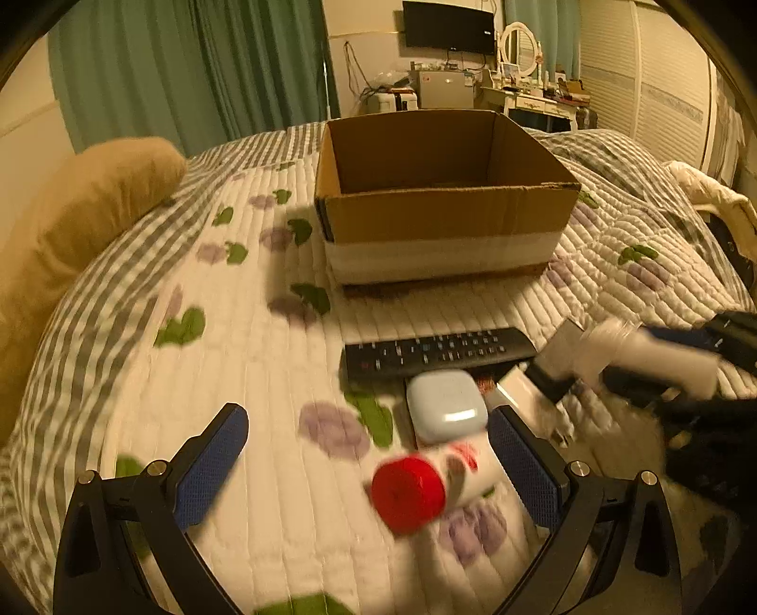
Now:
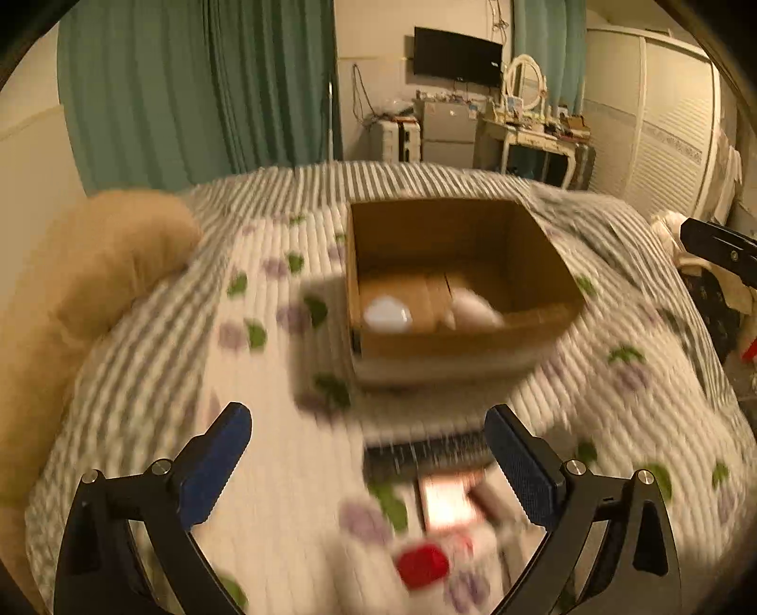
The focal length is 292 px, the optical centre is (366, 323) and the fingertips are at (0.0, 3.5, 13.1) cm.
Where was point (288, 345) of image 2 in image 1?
[268, 259]
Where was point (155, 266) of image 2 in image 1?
[141, 193]
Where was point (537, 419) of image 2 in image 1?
[546, 324]
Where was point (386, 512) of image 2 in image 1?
[365, 420]
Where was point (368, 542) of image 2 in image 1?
[334, 452]
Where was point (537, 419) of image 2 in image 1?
[547, 324]
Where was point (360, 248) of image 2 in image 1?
[341, 163]
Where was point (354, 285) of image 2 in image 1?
[330, 184]
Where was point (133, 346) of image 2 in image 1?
[112, 257]
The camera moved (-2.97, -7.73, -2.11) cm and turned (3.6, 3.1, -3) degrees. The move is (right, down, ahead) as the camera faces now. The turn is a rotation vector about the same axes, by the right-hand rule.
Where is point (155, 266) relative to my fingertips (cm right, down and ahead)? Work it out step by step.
In image 1: (141, 193)
Lens distortion: too large to triangulate
Depth ≈ 23.2 cm
Right of the camera ≈ -21.2 cm
Down from the camera ≈ -5.7 cm
Offset = (right, down, depth) - fingertips = (-21.2, -5.7, 23.2) - (0.0, 3.5, 13.1) = (-21.2, -9.2, 10.1) cm
If I closed now, would that point be between the fingertips? no
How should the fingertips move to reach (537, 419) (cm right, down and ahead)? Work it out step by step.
In image 1: (546, 324)
Lens distortion: too large to triangulate
Depth ≈ 26.2 cm
Right of the camera ≈ 18.2 cm
Down from the camera ≈ 10.2 cm
Offset = (right, down, depth) - fingertips = (18.2, 10.2, 26.2) - (0.0, 3.5, 13.1) = (18.2, 6.7, 13.1) cm
If I closed now, would that point be between the fingertips? no
